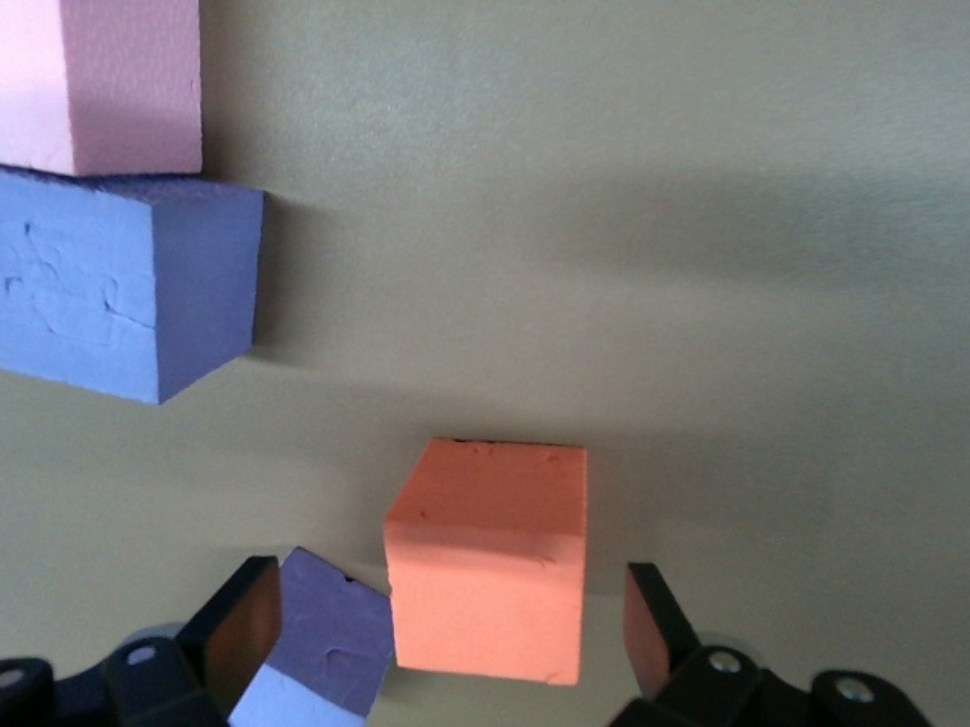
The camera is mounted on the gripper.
Q: If this picture were rotated 180 degrees, would the pink block at (99, 74) end up to the right or left of the purple block at (335, 647)?
A: Right.
Q: If this photo were rotated 90 degrees clockwise, would the orange block at (487, 521) end up above or below the pink block at (99, 74)?
A: Below.
Q: Viewing this image upside down (turned, not mirrored), which side of the orange block at (487, 521) is the purple block at (335, 647) on, left or right?
A: Right.
Q: For a grab at the centre of this view, which way would the grab be too far relative to the light blue block at (129, 271), right or left?
A: Right.
Q: Pushing the light blue block at (129, 271) from its left side in the image, would it travel toward the edge or the middle of the photo?
A: The middle.
